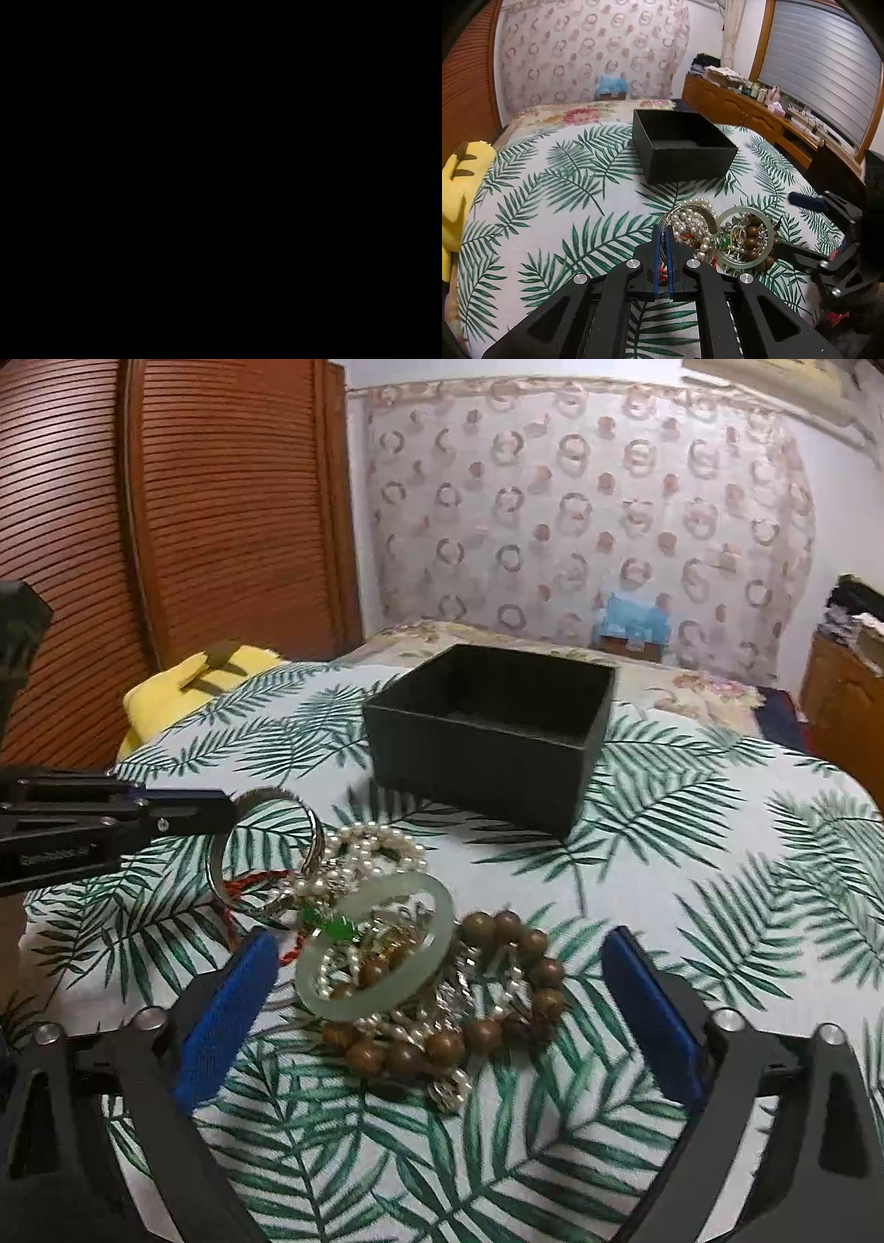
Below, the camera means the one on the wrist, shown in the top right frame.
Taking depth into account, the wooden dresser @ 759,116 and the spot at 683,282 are 153.1cm apart.
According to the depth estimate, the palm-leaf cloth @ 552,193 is 18.4cm from the camera.
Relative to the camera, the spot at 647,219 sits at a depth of 18.5cm.
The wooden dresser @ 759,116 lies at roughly 118.5cm from the camera.
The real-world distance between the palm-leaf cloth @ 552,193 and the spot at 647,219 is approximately 12.5cm.
